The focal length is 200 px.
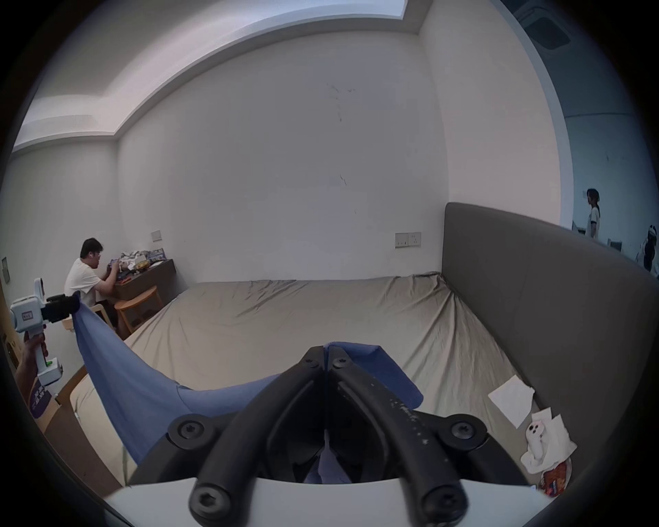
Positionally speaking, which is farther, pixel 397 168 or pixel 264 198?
pixel 264 198

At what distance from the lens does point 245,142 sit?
1074 millimetres

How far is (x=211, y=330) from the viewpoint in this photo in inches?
33.75

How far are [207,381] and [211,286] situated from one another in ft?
3.28

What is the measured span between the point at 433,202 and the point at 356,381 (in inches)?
50.82

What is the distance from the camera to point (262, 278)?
140.3 cm

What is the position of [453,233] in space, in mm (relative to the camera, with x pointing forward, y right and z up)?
(982, 719, 177)

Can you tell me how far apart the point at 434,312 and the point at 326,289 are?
649 millimetres

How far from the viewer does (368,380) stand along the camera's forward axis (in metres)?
0.07

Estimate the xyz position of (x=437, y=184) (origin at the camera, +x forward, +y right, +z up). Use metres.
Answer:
(1.050, 0.682, 0.506)

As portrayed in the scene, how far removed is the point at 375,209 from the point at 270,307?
33.89 inches

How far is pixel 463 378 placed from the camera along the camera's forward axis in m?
0.48

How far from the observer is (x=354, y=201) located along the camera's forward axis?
1154 mm

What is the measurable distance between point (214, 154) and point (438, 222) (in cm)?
163.3

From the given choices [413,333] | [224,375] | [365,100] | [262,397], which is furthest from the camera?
[365,100]

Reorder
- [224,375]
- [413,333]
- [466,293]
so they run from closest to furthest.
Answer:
[224,375], [413,333], [466,293]

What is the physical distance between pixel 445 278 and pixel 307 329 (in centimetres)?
92.0

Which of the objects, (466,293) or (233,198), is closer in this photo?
(466,293)

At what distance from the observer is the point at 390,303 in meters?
0.99

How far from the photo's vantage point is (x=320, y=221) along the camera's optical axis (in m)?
1.22

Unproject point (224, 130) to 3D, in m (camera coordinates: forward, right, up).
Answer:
(1.044, -0.754, 0.958)

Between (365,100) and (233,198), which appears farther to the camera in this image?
(233,198)

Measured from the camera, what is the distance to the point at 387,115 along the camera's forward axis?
93.9 centimetres
